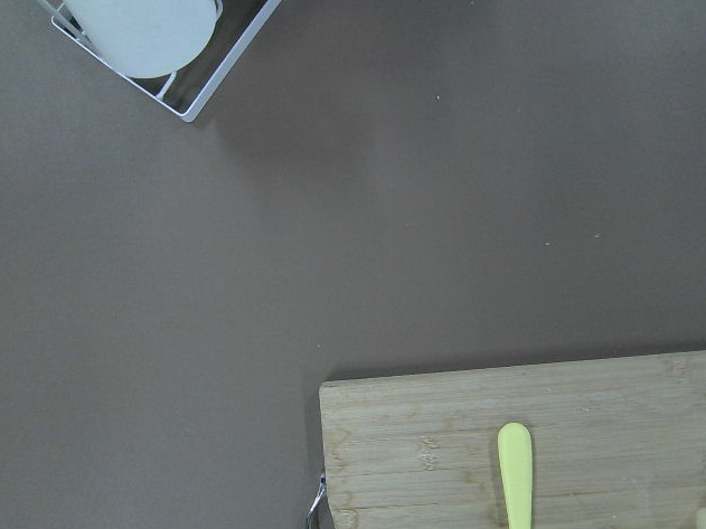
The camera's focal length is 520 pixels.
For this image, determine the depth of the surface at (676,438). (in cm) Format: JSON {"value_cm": 35.1}
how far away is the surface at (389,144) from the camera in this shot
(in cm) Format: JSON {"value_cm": 39.0}
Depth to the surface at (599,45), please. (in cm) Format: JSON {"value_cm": 38.8}
